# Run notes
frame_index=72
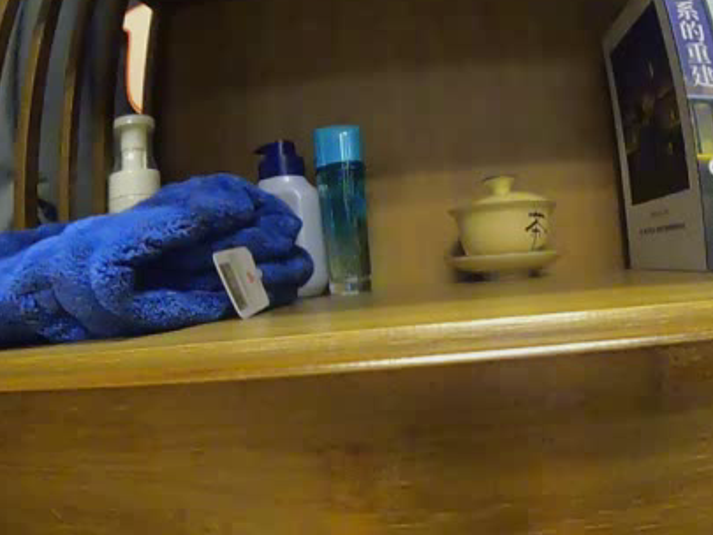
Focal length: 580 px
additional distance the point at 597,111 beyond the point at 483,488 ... 14 inches.
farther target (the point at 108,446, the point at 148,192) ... The point at 148,192.
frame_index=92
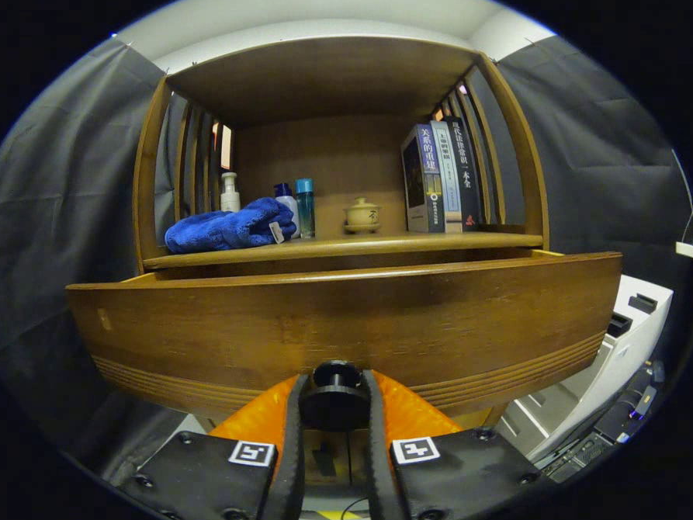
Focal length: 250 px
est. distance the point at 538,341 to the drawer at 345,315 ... 6 inches.
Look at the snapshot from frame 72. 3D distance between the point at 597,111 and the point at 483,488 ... 19 inches.
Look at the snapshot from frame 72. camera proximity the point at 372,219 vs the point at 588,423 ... The point at 588,423.
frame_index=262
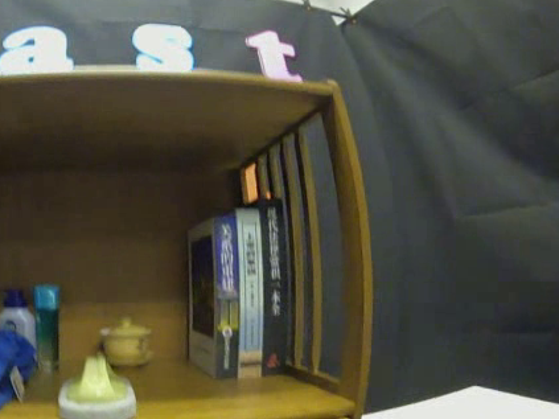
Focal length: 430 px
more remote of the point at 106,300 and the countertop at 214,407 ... The point at 106,300.
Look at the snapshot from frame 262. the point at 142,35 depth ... 52 inches.
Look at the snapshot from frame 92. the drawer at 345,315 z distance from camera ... 6 inches.
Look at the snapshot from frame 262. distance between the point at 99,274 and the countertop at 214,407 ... 15 inches.
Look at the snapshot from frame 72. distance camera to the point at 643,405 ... 5 inches.
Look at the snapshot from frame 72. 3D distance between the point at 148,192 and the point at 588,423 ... 17 inches.
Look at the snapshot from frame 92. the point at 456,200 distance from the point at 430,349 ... 15 inches.
